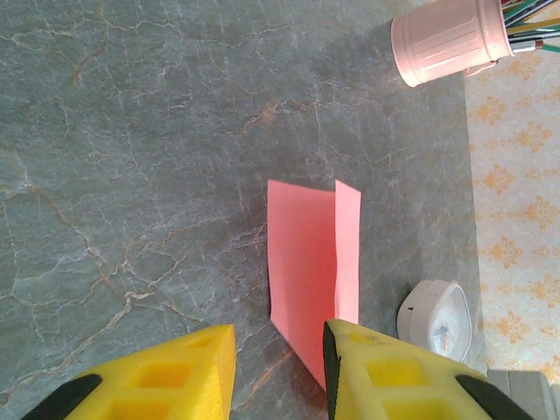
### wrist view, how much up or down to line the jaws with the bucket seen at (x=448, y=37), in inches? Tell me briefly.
Move 3.2 inches up.

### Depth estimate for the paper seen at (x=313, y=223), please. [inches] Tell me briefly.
It's about 10.7 inches away.

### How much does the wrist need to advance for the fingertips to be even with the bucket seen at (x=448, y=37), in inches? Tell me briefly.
14.3 inches or so.

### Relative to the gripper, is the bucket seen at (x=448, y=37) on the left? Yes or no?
No.

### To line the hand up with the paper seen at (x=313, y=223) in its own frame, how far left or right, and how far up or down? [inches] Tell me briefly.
You'd move 1.0 inches right and 2.2 inches down.

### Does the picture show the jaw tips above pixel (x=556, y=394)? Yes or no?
Yes.

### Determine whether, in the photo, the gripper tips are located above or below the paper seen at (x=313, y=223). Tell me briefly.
In the photo, the gripper tips are below the paper seen at (x=313, y=223).

